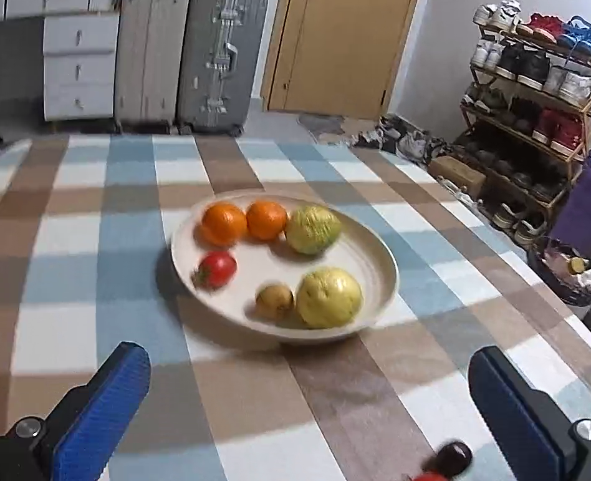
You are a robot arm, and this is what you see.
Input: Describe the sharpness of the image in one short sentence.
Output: The image is somewhat soft and lacks fine detail.
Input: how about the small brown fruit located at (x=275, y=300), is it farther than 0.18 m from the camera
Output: Yes
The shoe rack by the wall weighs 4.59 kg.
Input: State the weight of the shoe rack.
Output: 4.59 kg
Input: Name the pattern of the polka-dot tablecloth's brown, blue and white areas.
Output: It's checked, not polka-dot.
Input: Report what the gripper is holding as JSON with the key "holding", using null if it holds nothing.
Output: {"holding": null}
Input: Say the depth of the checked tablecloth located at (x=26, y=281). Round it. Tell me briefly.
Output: Maybe 0.30 m.
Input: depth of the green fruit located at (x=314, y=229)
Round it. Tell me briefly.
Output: Depth: 0.40 m.
